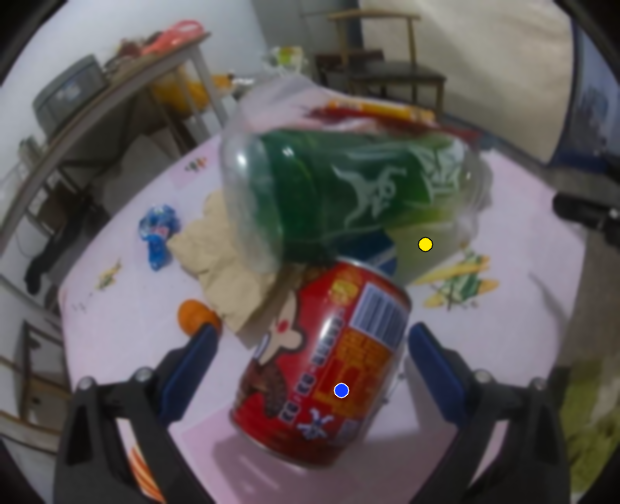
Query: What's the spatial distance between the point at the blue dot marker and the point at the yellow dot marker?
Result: approx. 0.138 meters
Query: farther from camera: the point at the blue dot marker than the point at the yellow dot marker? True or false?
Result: false
